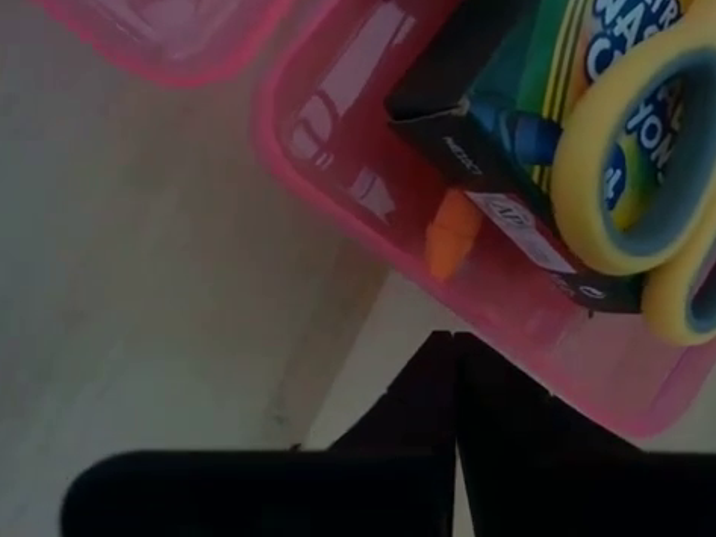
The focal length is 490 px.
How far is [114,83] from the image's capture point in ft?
0.336

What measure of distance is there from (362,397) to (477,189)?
0.064 m

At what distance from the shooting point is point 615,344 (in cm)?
15.7

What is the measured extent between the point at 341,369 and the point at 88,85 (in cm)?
8.3

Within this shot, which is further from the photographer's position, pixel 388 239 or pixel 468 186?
pixel 388 239

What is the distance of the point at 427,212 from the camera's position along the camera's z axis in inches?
4.92

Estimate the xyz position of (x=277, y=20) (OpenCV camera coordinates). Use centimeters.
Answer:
(-1.7, -5.3, 10.8)

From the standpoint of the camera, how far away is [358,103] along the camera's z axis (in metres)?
0.115

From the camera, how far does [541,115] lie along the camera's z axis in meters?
0.087

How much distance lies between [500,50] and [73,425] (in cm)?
11.7

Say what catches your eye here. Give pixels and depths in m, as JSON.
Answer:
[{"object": "yellow-green cardboard crayon box", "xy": [532, 74], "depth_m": 0.085}]

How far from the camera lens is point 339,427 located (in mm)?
131

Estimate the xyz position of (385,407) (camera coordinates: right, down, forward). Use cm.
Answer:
(0.4, 2.0, 6.9)

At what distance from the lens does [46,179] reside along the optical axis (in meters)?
0.102

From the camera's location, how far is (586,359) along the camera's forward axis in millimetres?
155

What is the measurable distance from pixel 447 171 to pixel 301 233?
0.124 ft
